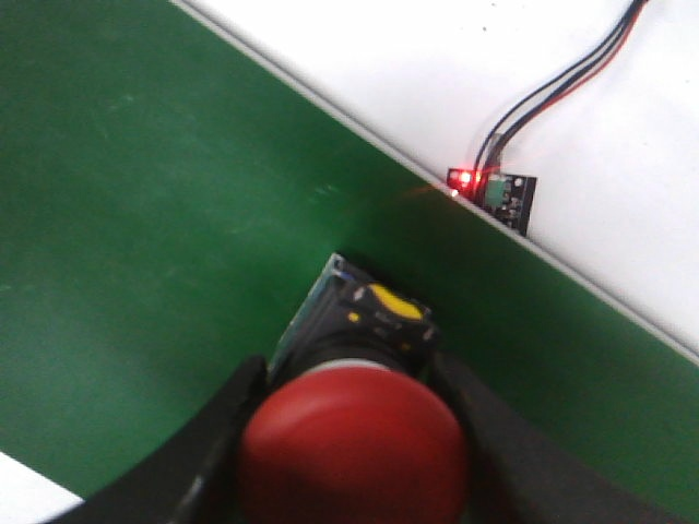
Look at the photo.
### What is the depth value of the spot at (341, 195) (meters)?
It's about 0.15 m away.

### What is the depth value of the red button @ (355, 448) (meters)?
It's about 0.08 m away.

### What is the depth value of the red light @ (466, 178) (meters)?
It's about 0.21 m away.

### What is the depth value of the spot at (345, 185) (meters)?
It's about 0.15 m away.

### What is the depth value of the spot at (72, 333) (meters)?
It's about 0.17 m away.

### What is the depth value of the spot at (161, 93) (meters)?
It's about 0.15 m away.

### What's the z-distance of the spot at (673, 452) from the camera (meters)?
Around 0.16 m.

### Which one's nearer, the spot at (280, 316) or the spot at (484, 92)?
Pretty sure it's the spot at (280, 316).

